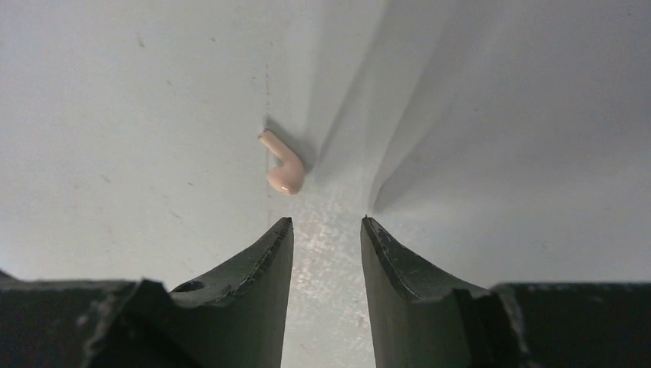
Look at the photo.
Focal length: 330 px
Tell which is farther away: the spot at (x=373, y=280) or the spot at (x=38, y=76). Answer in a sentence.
For the spot at (x=373, y=280) versus the spot at (x=38, y=76), the deeper object is the spot at (x=38, y=76).
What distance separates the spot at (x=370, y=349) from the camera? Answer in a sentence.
The range from the camera to the spot at (x=370, y=349) is 209 mm.
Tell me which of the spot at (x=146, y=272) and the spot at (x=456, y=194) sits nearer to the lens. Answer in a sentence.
For the spot at (x=146, y=272) versus the spot at (x=456, y=194), closer to the camera is the spot at (x=456, y=194).
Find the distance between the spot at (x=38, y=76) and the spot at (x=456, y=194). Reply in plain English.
Straight-line distance, the spot at (x=38, y=76) to the spot at (x=456, y=194): 233 mm.
